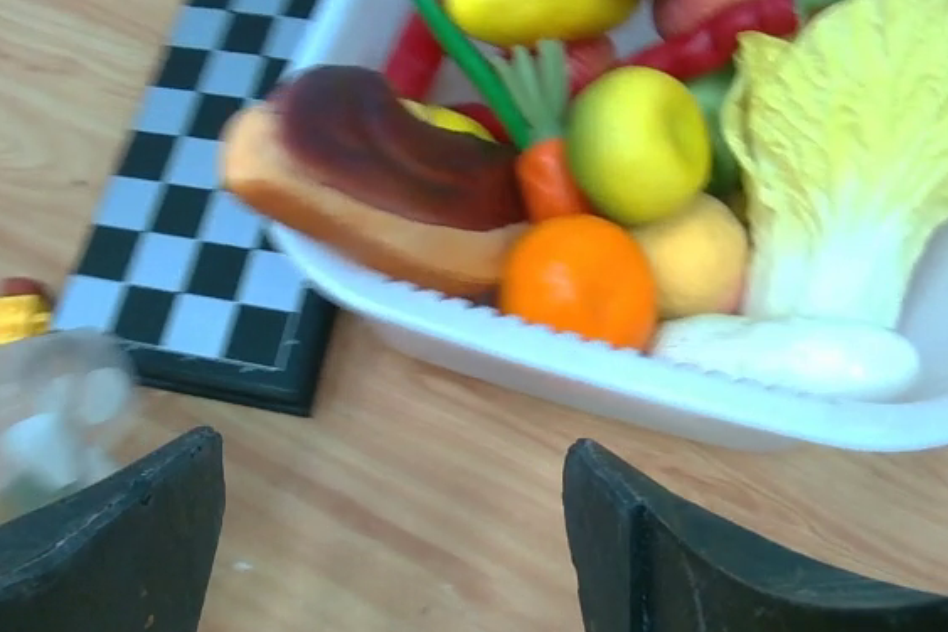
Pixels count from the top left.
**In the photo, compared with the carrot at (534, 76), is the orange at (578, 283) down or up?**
down

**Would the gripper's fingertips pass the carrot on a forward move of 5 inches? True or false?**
false

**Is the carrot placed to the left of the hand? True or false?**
false

